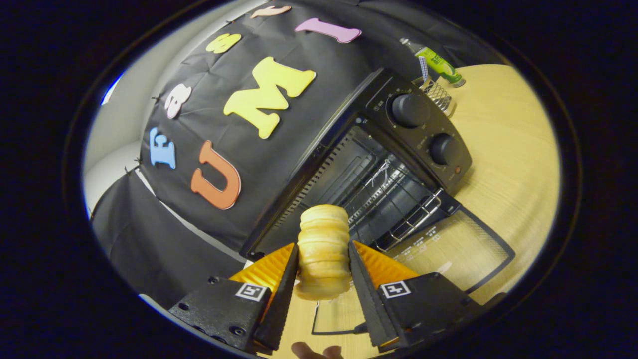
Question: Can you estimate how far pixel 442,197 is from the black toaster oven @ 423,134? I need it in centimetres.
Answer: 8.8 centimetres or so.

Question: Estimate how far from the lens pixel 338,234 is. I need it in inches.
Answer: Roughly 5.4 inches from the viewpoint.

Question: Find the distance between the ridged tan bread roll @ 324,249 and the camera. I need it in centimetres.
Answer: Close to 12.2 centimetres.

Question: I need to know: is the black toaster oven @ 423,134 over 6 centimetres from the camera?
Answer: yes

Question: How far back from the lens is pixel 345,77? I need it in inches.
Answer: I'd say 17.5 inches.

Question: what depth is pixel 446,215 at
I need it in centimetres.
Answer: Approximately 14.4 centimetres.

